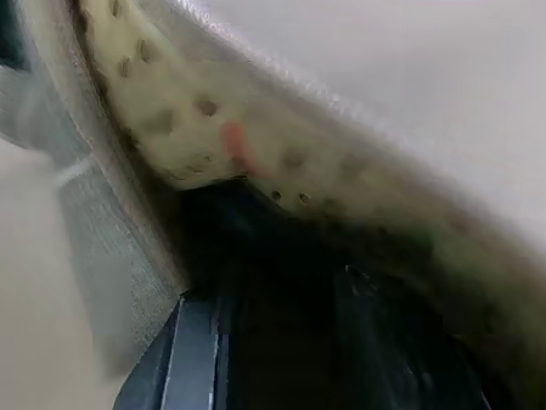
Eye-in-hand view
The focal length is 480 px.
Of the two, the point at (393, 386) and the point at (270, 219), the one nearest the camera is the point at (393, 386).
The camera is separated from the point at (131, 122) by 78mm.
The depth of the point at (263, 189) is 80mm.
The distance from the camera to the point at (276, 186) comes out to 78mm.
